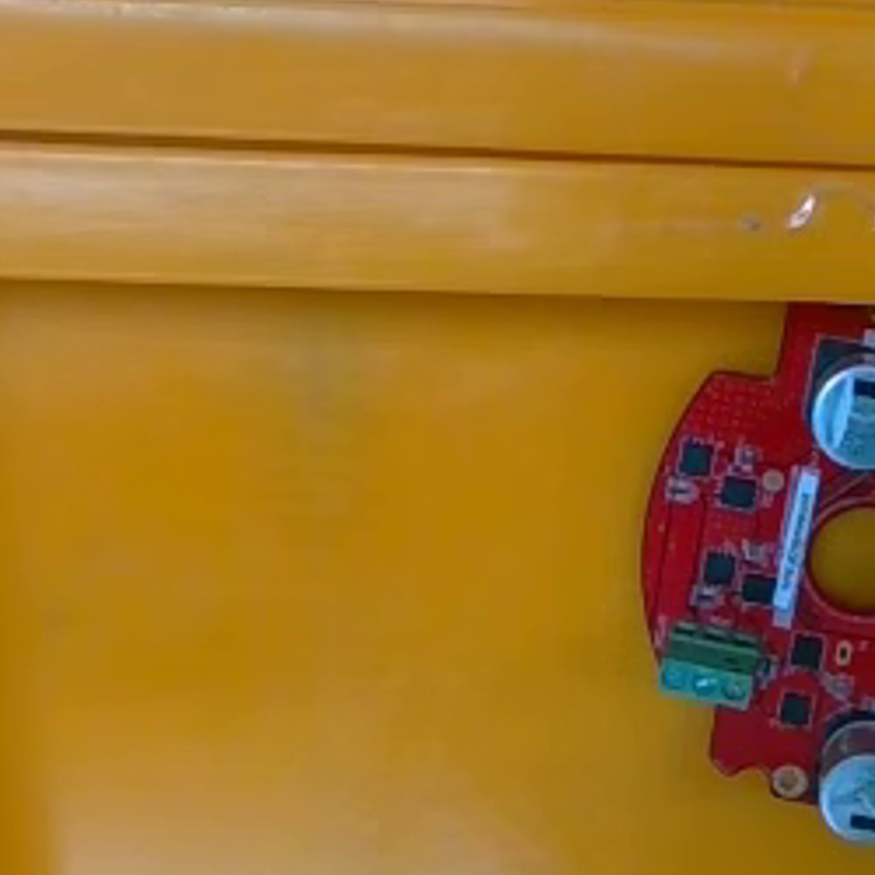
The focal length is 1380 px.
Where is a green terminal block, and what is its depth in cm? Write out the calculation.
Pixel: (691, 663)
Endpoints: (662, 657), (754, 676)
Size in pixels = √((754 - 662)² + (676 - 657)²) = 94 px
Actual size ≈ 1.5 cm
Depth = focal length · actual size / size in pixels = 1380 · 1.5 / 94 = 22.0 cm
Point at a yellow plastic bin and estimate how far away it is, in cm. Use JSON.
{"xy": [292, 96], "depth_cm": 15.1}
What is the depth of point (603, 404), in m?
0.227
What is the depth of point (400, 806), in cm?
25.0
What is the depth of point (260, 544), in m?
0.234
